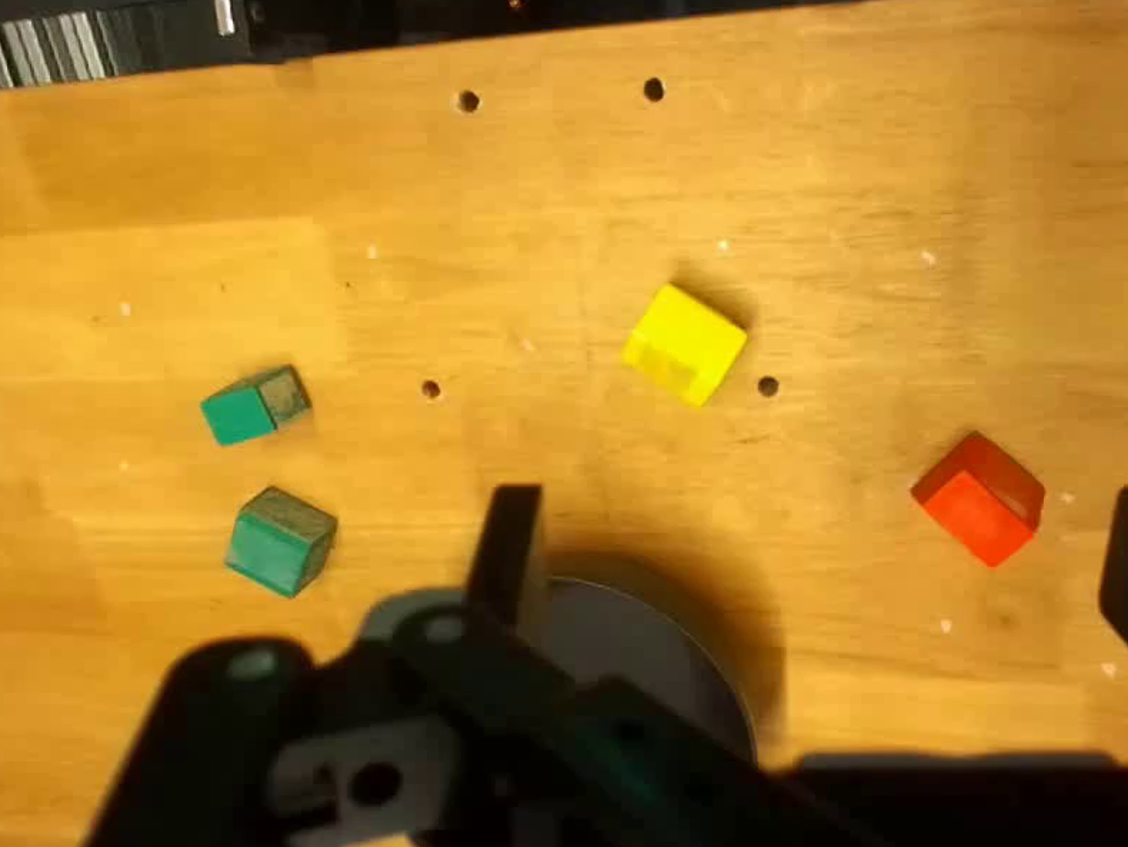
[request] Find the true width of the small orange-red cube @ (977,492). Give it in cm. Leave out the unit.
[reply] 4.6
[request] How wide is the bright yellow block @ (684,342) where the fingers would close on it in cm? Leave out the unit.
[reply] 4.0
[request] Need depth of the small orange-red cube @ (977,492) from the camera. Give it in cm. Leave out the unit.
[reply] 41.6
